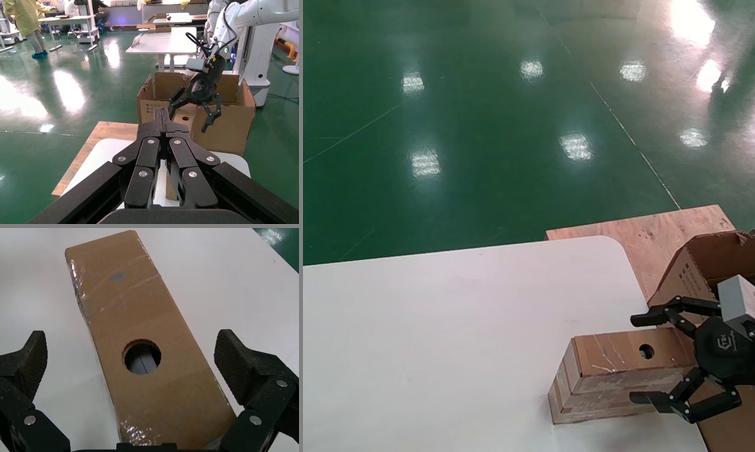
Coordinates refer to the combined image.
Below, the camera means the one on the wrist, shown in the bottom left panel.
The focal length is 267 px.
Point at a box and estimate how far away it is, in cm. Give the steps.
Position in the image: (142, 316)
Edge pixels: (99, 359), (190, 331)
Size in the image = sqrt((190 - 99)^2 + (359 - 331)^2) = 95 px
Actual size: about 5.0 cm
Depth = focal length * actual size / size in the image = 267 * 5.0 / 95 = 14.1 cm
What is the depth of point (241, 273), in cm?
44.0
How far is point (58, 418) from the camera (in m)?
0.36
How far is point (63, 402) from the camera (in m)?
0.37
